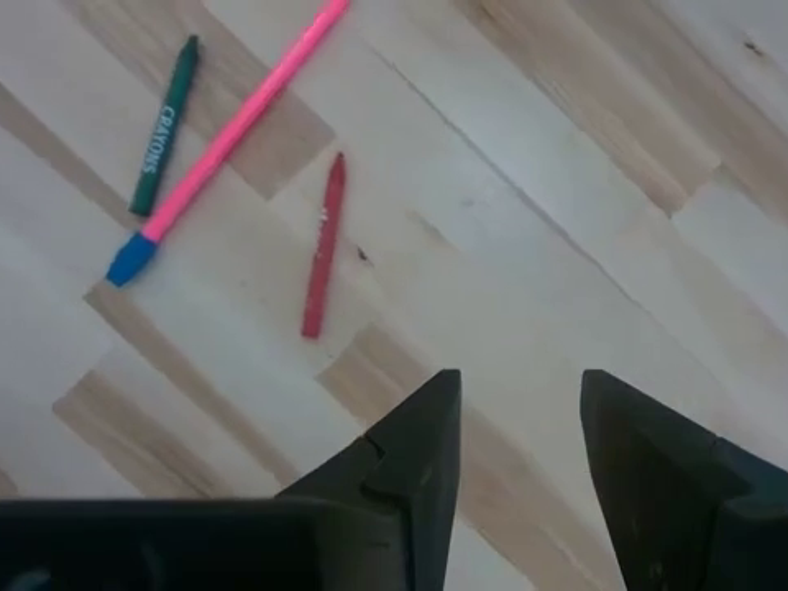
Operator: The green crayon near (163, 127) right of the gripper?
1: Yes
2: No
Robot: 2
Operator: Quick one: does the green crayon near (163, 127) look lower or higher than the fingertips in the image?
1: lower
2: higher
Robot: 2
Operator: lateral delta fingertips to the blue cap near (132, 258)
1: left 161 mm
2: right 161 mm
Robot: 1
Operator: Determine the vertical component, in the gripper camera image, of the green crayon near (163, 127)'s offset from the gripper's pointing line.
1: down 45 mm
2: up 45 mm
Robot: 2
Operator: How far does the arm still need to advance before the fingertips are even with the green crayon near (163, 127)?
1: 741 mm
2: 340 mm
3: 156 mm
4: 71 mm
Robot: 3
